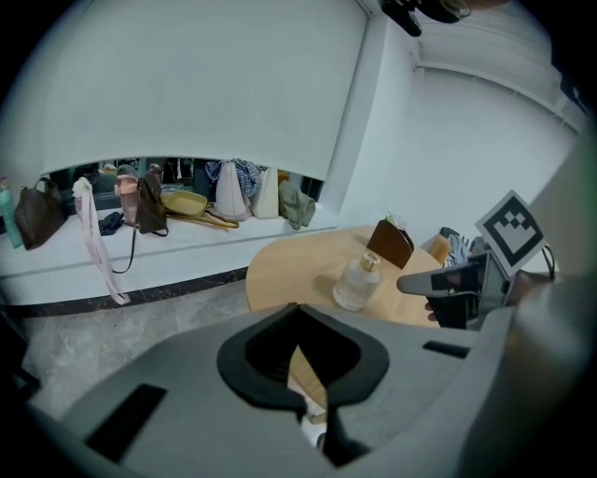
Q: Along the camera's depth axis, how much farther is point column 367, row 178 than point column 223, row 263, in centimeters? Answer in a sentence.
A: The depth gap between point column 223, row 263 and the farther point column 367, row 178 is 48.1 cm.
Q: Along the camera's depth axis, how much farther is point column 409, row 128 than point column 408, row 315, in centimeters? Answer in a sentence.
A: The depth gap between point column 408, row 315 and the farther point column 409, row 128 is 100.9 cm.
Q: Along the camera's depth axis, how much farther is point column 213, row 130 than point column 302, row 268, in centimeters? Answer in a sentence.
A: The depth gap between point column 302, row 268 and the farther point column 213, row 130 is 17.1 cm.
Q: What distance separates point column 188, row 198 from the camera, in centimeters? Answer in a sentence.
A: The z-distance from the camera to point column 188, row 198 is 52.1 cm.
